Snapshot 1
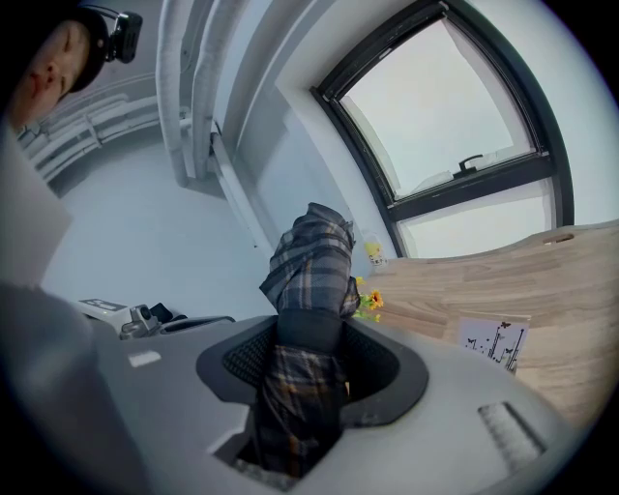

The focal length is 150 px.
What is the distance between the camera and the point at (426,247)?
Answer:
Approximately 715 mm.
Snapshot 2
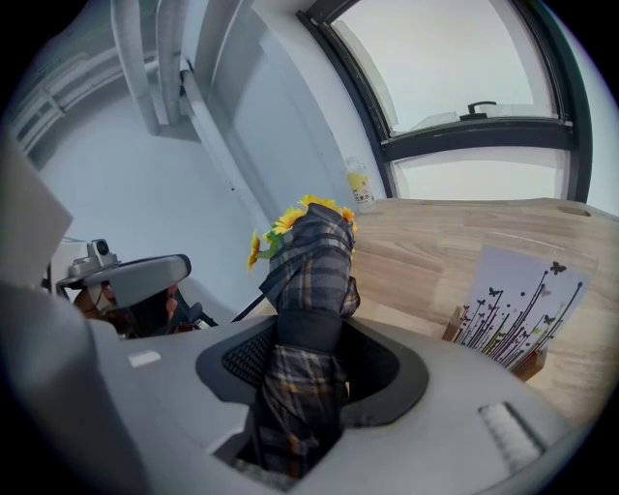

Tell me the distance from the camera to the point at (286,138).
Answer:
Around 591 mm.
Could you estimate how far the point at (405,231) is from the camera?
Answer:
The point at (405,231) sits about 307 mm away.
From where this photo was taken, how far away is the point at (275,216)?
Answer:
Estimated at 1177 mm.
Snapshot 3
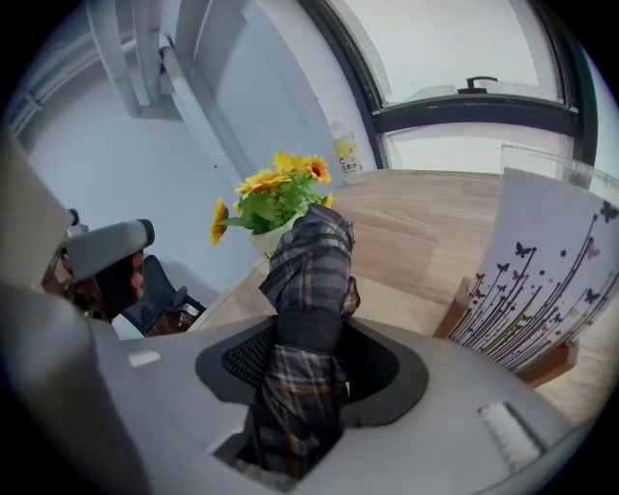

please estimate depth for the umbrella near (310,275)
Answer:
Around 98 mm.
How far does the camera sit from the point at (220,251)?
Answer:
It's about 1212 mm away.
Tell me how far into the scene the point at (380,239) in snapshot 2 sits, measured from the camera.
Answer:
Looks like 335 mm.
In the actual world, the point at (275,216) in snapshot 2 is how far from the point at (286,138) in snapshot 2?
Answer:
approx 667 mm
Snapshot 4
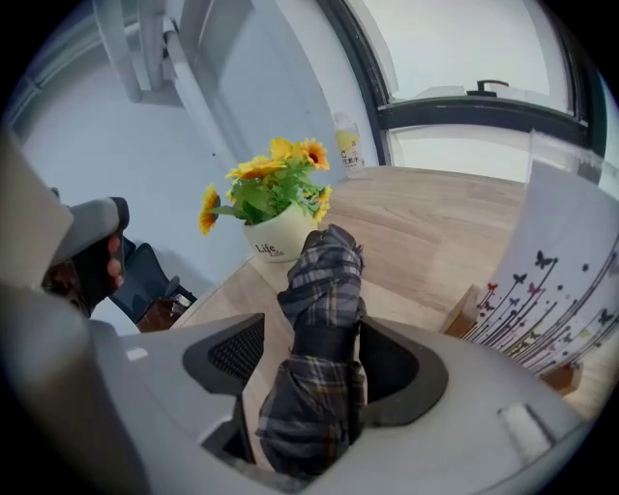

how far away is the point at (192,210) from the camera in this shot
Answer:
Around 942 mm.
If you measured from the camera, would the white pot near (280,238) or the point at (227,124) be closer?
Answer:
It's the white pot near (280,238).
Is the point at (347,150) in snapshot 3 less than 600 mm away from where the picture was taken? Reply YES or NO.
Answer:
YES
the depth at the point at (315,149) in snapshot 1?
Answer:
567 mm from the camera.
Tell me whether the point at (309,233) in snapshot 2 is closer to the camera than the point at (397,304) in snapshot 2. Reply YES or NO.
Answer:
YES
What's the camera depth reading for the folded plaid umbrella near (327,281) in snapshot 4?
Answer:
That's 102 mm.
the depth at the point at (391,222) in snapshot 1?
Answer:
Its depth is about 740 mm.
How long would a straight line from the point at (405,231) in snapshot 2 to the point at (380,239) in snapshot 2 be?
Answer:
Somewhere around 63 mm.
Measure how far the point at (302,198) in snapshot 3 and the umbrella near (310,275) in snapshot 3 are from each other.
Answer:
Around 137 mm.
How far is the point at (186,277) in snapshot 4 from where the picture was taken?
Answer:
Approximately 1038 mm.
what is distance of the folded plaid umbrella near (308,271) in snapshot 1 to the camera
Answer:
The depth is 99 mm.
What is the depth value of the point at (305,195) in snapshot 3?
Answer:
The point at (305,195) in snapshot 3 sits about 202 mm away.
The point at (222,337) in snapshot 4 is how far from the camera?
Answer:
Around 58 mm.
